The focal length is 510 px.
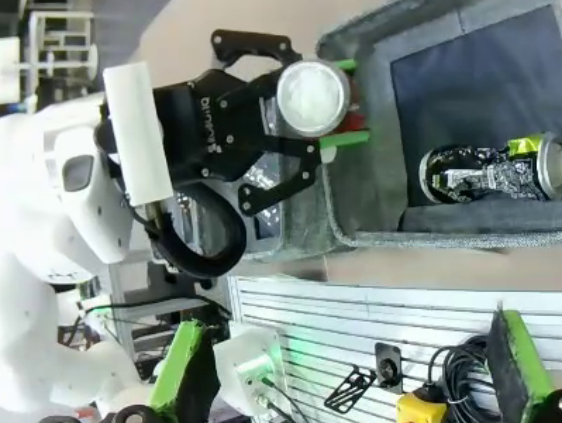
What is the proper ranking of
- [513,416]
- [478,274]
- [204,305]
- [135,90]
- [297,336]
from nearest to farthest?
[513,416] → [135,90] → [478,274] → [297,336] → [204,305]

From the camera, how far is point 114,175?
1.054ft

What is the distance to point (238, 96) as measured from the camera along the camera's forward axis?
350mm

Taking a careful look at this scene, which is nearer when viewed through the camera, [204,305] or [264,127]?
[264,127]

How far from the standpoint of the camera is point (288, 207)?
1.824 ft

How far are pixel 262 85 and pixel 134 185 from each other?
12.7 centimetres

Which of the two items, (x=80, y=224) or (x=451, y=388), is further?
(x=451, y=388)

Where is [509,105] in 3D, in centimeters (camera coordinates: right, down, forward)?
(20.4, -9.5, 41.9)

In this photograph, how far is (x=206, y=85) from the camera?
0.344m

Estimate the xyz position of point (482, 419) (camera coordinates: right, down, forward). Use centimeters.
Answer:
(27.0, 29.1, 62.6)

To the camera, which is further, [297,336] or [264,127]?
[297,336]

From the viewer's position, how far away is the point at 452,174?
42.6cm

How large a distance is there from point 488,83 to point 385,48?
5.38 inches

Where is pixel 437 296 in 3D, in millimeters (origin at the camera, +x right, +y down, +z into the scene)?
(223, 124, 703)

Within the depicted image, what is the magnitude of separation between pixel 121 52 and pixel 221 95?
13.745ft

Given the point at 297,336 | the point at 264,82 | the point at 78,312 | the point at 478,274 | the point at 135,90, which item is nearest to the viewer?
the point at 135,90

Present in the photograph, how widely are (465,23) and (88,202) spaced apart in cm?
36.7

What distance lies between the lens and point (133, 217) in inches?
13.83

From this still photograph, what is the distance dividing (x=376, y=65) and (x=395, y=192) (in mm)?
143

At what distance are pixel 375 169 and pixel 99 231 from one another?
32.7 cm

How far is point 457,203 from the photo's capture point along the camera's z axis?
461 millimetres

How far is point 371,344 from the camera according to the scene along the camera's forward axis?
2.762ft

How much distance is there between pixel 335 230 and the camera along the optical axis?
0.520m
